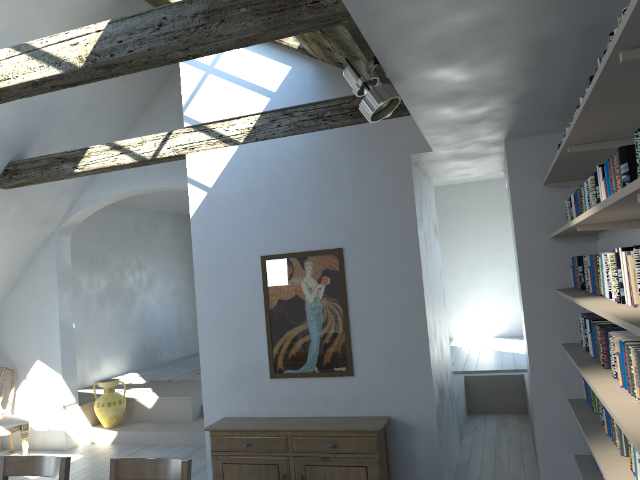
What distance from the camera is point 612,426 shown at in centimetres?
295

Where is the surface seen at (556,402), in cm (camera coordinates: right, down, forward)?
(172, 118, 402)

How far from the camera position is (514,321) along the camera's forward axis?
1017cm

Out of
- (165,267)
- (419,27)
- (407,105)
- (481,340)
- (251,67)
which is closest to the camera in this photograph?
(419,27)

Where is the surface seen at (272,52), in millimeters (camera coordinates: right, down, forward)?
(-413, -1637, 4847)

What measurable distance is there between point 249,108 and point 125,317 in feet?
20.3

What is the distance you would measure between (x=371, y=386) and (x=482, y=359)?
4.06m

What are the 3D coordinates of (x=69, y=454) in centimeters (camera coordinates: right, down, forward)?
(-303, 259, 668)

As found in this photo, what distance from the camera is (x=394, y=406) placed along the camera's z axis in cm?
439

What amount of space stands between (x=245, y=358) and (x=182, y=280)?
7206mm

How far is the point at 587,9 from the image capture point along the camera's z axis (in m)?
2.11

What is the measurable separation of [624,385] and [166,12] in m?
2.87

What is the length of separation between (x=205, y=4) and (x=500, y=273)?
28.3ft

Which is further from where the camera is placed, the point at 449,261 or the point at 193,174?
the point at 449,261

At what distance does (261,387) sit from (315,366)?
53cm

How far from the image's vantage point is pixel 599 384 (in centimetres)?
264

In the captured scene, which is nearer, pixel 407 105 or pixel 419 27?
pixel 419 27

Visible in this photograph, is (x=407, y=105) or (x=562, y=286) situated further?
(x=562, y=286)

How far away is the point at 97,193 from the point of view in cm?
692

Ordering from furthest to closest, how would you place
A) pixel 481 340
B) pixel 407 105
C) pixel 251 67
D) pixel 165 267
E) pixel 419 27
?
pixel 165 267
pixel 481 340
pixel 251 67
pixel 407 105
pixel 419 27

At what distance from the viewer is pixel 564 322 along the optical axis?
13.2 ft

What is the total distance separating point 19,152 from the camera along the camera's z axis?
227 inches

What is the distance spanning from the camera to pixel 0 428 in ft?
21.2
